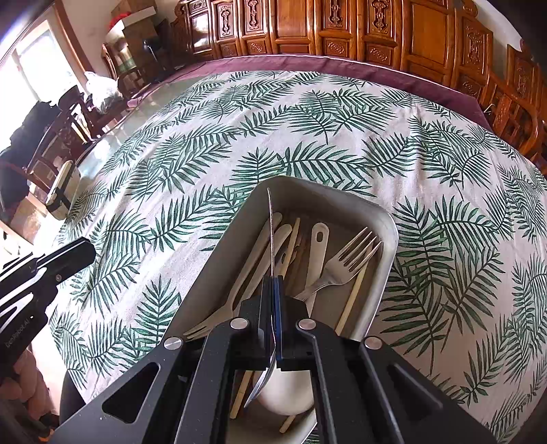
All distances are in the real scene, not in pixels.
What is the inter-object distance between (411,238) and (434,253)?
0.03 m

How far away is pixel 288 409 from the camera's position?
0.12m

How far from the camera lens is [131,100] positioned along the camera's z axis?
991 mm

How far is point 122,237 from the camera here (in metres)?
0.25

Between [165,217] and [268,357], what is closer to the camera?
[268,357]

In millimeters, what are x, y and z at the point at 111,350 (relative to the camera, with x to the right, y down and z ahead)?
(-199, 149, 171)

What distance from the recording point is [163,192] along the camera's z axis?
0.27 m

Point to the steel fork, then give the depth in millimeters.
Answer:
(345, 259), 178 millimeters

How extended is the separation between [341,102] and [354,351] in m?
0.38

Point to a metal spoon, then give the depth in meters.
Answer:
[270, 239], 0.195 meters

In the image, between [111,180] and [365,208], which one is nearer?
[365,208]

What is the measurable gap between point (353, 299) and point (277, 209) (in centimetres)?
10.9

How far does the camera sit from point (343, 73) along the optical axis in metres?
0.61

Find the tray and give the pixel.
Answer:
(386, 259)

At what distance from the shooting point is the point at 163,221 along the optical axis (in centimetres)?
24.6

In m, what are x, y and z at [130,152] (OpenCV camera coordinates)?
(-0.321, -0.177, 0.372)

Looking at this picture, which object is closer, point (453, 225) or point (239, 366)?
point (239, 366)

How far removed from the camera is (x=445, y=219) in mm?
182

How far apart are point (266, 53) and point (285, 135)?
1.09 m

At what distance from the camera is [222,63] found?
3.032ft
